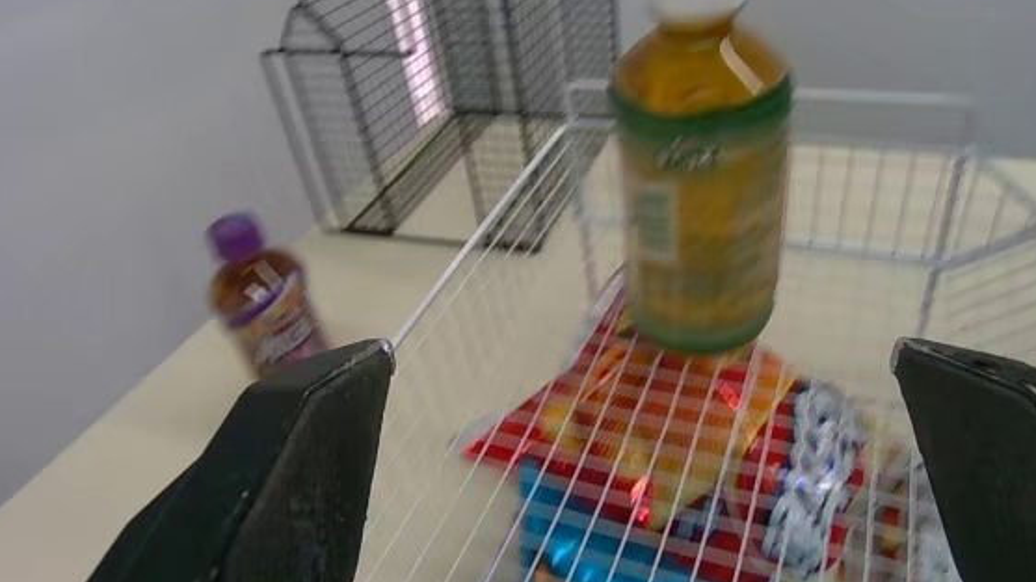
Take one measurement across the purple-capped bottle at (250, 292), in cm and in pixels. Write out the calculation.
Real size ≈ 5.7 cm
Edge pixels: (212, 308), (302, 272)
Apparent size = √((302 - 212)² + (308 - 272)²) = 97 px
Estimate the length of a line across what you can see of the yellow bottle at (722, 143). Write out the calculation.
Real size ≈ 5.5 cm
Edge pixels: (620, 143), (787, 143)
Apparent size = 787 - 620 = 167 px
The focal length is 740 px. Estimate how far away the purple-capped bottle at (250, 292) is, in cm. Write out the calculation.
Depth = focal length × real size / apparent size = 740 × 5.7 / 97 = 43.5 cm
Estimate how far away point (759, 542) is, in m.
0.309
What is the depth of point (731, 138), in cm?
22.6
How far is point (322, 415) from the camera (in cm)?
7.5
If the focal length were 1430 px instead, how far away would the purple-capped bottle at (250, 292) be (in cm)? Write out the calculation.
Depth = focal length × real size / apparent size = 1430 × 5.7 / 97 = 84.0 cm
